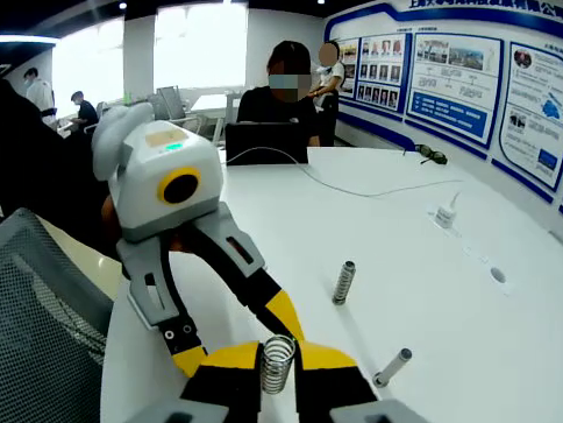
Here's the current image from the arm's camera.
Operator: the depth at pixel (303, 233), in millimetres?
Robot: Pixel (303, 233) sits about 388 mm away.
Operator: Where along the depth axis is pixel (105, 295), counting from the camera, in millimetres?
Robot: Looks like 235 mm.
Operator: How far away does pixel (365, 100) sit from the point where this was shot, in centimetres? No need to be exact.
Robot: Maybe 320 cm.
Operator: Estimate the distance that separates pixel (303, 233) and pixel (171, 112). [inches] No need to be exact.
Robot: The distance is about 83 in.
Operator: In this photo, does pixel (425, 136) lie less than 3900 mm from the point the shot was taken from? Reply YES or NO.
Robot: YES
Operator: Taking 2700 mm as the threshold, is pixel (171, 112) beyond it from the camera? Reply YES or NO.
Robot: NO
